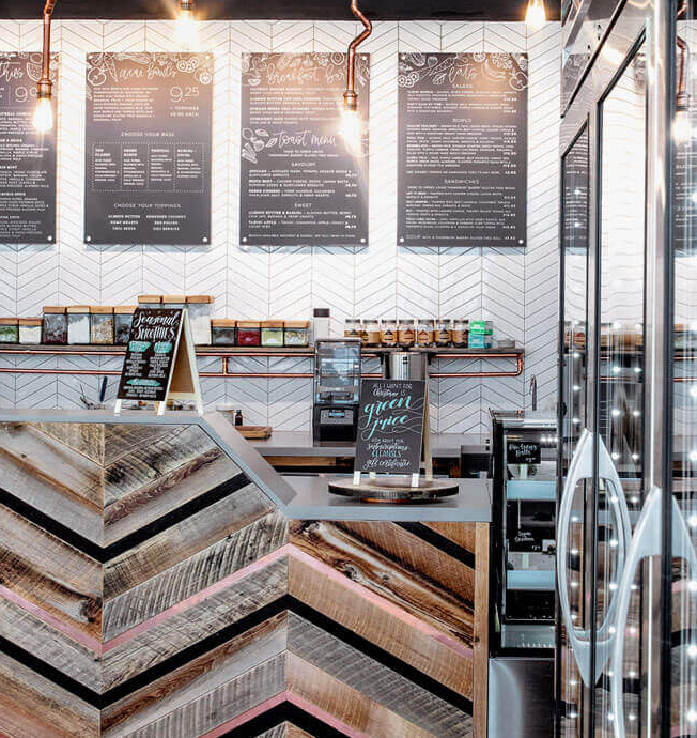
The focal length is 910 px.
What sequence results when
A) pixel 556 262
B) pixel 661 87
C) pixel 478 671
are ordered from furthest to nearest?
pixel 556 262, pixel 478 671, pixel 661 87

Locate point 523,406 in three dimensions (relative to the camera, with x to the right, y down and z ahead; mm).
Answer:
(997, 216, 5154)

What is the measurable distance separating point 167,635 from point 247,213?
3.20 meters

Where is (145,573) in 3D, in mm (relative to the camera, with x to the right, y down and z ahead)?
(-553, 559, 2495)

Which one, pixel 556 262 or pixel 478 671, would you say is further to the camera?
pixel 556 262

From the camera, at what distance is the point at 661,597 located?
1122 mm

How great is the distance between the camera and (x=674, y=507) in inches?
42.7

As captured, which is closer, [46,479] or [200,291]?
[46,479]

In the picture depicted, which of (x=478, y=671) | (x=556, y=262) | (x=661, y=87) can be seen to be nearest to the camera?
(x=661, y=87)

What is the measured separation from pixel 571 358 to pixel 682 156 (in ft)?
3.39

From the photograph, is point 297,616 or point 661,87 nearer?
point 661,87

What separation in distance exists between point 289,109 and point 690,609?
182 inches

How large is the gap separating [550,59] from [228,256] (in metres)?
2.17

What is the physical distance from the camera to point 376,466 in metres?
2.63

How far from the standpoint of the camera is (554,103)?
518 centimetres

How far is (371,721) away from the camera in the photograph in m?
2.44

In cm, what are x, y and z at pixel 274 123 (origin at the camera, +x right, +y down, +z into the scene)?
(-43, -142, 522)

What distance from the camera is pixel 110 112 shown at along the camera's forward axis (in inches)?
206

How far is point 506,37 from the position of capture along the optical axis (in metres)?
5.19

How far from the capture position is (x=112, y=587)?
8.19ft

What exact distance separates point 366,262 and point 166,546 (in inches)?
119

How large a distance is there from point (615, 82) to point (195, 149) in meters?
4.08

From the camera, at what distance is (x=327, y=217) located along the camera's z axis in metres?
5.22
